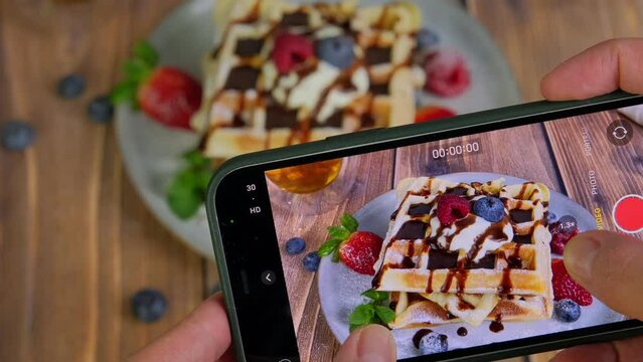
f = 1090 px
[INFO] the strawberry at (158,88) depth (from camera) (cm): 54.4
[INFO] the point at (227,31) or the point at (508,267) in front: point at (508,267)
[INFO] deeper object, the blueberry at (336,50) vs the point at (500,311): blueberry at (336,50)
